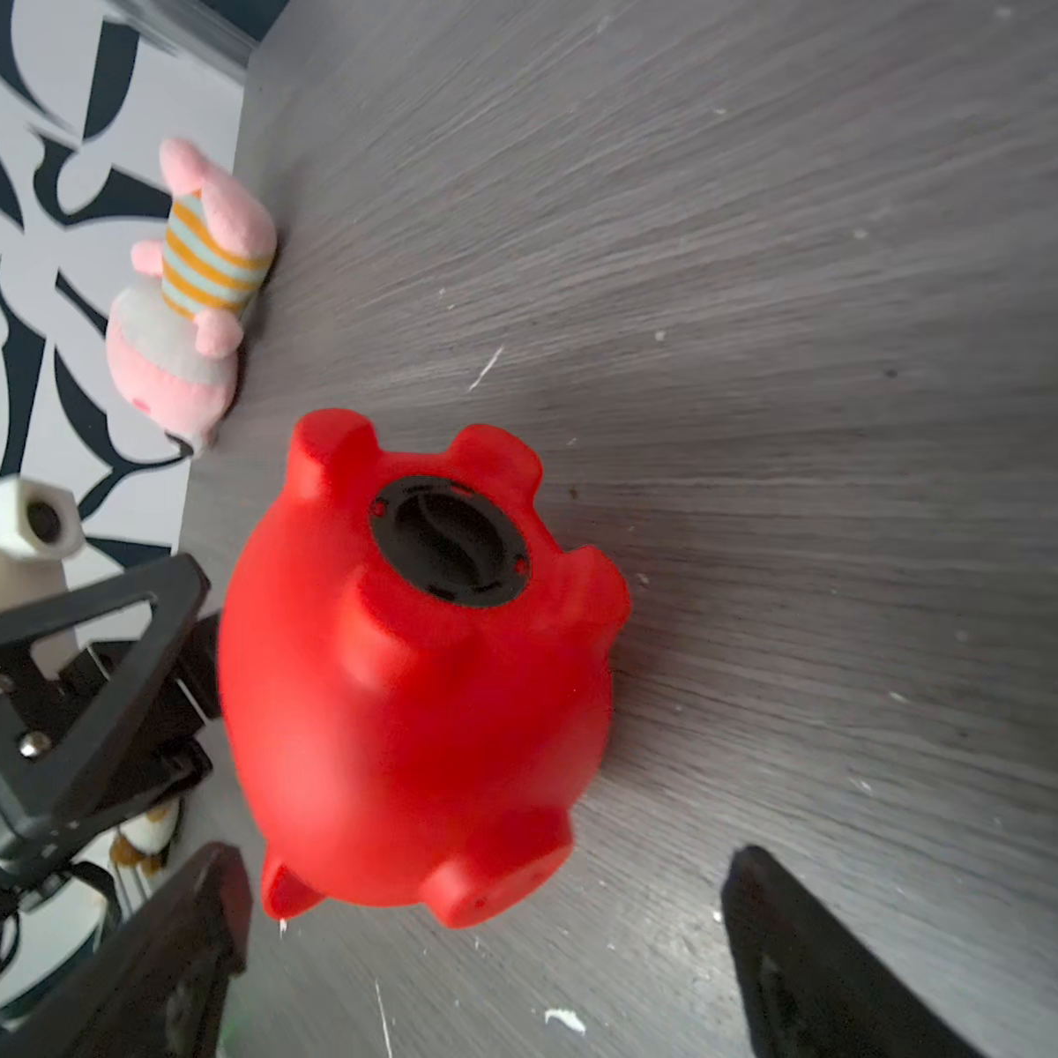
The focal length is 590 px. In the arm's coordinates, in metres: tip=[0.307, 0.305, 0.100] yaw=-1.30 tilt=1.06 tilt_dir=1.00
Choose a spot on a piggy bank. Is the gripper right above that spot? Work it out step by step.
Piggy bank: pixel (418, 716)
Spot straight below the gripper: (764, 811)
Offset right in the picture ≈ -0.024 m
Offset up in the picture ≈ 0.021 m
Picture right, in the arm's axes = (cos(yaw), sin(yaw)) = (cos(-1.30), sin(-1.30)) = (0.267, -0.964)
Picture up, in the arm's axes = (-sin(yaw), cos(yaw)) = (0.964, 0.267)
Move = offset right × picture right + offset up × picture up = -0.024 × (0.267, -0.964) + 0.021 × (0.964, 0.267) = (0.014, 0.029) m
Goal = tip + move = (0.307, 0.305) + (0.014, 0.029) = (0.321, 0.334) m
Length of the move = √(0.014² + 0.029²) = 0.032 m
Lined up (within 0.02 m)? 0.032 ≥ 0.02, so no
